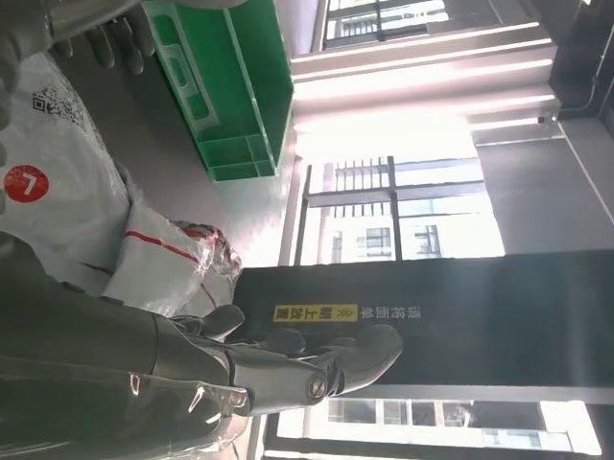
How far away from the viewer does point column 362, row 292 sit (centimeters)? 45.0 cm
What's the z-distance of point column 368, row 113 from the camera (centimeters)? 400.2 cm
How far off is point column 519, row 348 from whoever took this picture (centimeters)? 38.4 cm
Depth estimate for point column 603, row 264, please. Report lengths in centimeters. 42.5 cm
closer one? point column 280, row 314 / point column 545, row 378 Point column 545, row 378
So how far away from us is point column 605, row 293 in this picture (centimeters)? 40.4 cm
